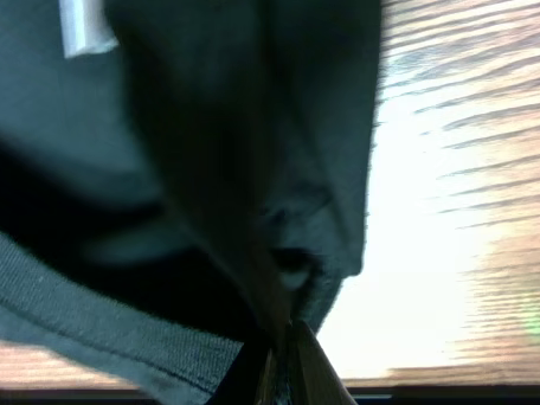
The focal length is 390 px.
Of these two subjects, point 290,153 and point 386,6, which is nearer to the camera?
point 386,6

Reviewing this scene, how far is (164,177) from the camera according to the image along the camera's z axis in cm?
15.7

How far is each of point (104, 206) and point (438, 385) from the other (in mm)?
200

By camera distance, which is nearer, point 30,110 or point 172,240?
point 30,110

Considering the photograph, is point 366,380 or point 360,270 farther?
point 366,380

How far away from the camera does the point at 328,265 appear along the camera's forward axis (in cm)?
17.3

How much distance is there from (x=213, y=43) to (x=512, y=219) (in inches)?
5.23

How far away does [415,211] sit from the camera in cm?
15.6

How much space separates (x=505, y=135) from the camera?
0.429ft

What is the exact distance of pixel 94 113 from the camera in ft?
0.474

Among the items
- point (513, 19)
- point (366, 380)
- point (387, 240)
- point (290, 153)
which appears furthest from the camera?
point (366, 380)

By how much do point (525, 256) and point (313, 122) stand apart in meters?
0.111

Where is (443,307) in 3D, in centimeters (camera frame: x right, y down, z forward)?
(8.6, 5.2, 18.8)

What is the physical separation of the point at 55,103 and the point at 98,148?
22mm

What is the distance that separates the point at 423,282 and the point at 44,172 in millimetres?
177

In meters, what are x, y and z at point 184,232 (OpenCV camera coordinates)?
(-0.038, 0.013, 0.171)

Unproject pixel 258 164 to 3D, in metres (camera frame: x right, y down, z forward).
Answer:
(-0.004, -0.015, 0.148)

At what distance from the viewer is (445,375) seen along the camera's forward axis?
213 mm

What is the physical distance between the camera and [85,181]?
165 millimetres

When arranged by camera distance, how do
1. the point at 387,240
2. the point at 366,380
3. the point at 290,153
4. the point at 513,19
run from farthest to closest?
the point at 366,380 > the point at 387,240 > the point at 290,153 > the point at 513,19

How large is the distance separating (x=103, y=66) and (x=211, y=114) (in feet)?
0.131

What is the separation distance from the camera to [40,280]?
0.643 feet

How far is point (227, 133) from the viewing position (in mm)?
142
